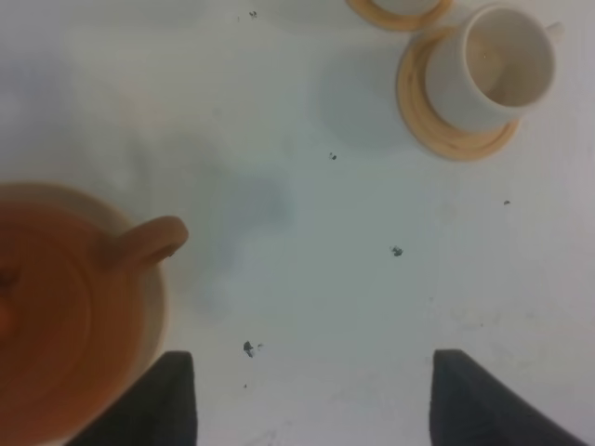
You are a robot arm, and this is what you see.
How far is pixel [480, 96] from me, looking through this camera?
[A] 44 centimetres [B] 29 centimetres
B
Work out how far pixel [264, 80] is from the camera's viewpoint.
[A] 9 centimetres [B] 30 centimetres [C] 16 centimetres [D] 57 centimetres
B
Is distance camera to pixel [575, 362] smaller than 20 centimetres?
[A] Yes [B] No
B
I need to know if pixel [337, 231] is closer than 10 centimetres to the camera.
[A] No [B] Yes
A
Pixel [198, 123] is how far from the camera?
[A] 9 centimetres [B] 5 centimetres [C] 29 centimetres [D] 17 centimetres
C
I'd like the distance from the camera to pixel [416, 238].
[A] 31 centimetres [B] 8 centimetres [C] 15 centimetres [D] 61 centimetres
A
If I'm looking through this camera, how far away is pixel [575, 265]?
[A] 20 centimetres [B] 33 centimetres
B
